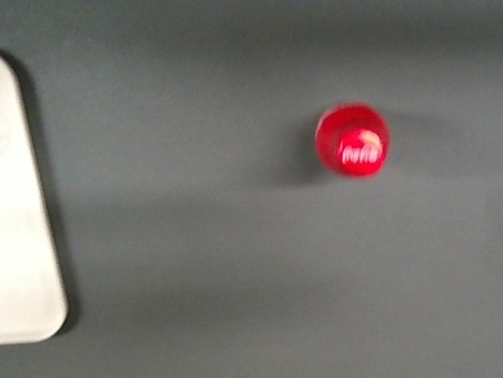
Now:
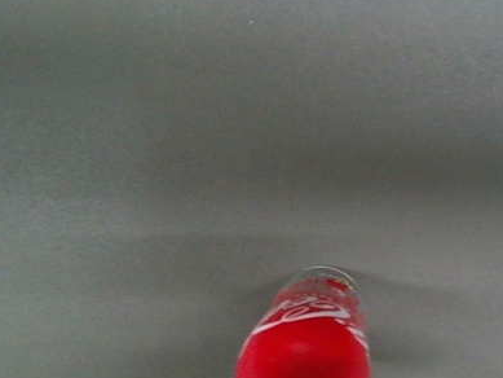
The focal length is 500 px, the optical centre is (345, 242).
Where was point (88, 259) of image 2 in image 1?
[185, 100]
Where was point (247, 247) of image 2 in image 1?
[294, 89]
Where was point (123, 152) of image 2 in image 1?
[206, 22]
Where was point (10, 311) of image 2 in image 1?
[132, 139]
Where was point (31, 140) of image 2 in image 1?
[140, 14]
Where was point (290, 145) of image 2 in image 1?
[321, 15]
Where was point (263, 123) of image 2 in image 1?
[302, 0]
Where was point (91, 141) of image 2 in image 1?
[183, 15]
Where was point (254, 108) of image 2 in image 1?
out of view
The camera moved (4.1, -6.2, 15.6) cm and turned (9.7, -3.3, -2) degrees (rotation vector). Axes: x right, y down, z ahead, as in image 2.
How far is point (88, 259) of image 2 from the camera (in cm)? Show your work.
Match in image 1: (185, 100)
Lens distortion: small
With the camera's turn undone = (185, 100) rotated by (-9.7, 3.3, 2) degrees = (224, 185)
Disparity in x = 224 - 88 = 136 px
Pixels from centre = 224 - 345 = -121 px
Depth = (focal length * move right - pixels from centre * move ahead) / disparity = (500 * 4.1 - (-121) * 15.6) / 136 = (2050 - (-1887.6)) / 136 = 3937.6 / 136 = 29.0 cm
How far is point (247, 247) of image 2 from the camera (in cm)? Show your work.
Match in image 1: (294, 89)
Lens distortion: small
With the camera's turn undone = (294, 89) rotated by (-9.7, 3.3, 2) degrees = (328, 177)
Disparity in x = 328 - 247 = 81 px
Pixels from centre = 328 - 345 = -17 px
Depth = (focal length * move right - pixels from centre * move ahead) / disparity = (500 * 4.1 - (-17) * 15.6) / 81 = (2050 - (-265.2)) / 81 = 2315.2 / 81 = 28.6 cm
